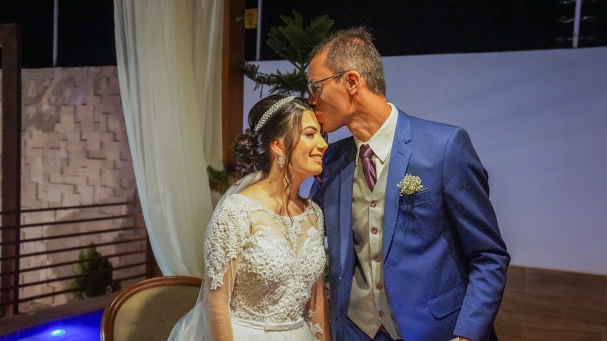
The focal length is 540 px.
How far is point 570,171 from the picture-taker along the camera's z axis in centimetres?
321

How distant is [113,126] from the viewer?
5.10 meters

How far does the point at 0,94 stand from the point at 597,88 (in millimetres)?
5799

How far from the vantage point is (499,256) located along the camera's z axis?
1636 millimetres

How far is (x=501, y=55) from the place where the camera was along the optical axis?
3.33 metres

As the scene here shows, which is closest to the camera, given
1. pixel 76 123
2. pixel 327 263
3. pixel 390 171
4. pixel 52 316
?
pixel 390 171

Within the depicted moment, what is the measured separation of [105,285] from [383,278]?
409 cm

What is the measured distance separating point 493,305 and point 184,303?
1416 millimetres

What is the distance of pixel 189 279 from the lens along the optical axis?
2.53m

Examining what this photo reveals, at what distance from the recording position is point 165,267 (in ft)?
11.0

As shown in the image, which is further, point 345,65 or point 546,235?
point 546,235

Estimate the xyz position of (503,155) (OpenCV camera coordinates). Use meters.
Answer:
(1.22, -0.09, 3.33)

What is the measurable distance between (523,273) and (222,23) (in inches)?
97.6

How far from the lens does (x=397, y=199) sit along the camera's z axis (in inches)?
67.1

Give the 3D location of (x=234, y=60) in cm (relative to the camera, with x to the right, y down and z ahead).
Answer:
(-47, -75, 370)

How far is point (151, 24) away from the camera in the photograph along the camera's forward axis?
10.1ft

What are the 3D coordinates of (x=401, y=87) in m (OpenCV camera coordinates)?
(0.64, -0.54, 3.55)

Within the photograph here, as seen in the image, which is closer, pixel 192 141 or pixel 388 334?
pixel 388 334

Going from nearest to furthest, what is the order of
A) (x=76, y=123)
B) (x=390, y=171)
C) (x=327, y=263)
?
(x=390, y=171) < (x=327, y=263) < (x=76, y=123)

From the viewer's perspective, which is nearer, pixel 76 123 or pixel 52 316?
pixel 52 316

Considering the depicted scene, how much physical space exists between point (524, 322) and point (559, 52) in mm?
1697

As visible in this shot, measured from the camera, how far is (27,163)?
5758 millimetres

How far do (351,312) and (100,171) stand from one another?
4018 millimetres
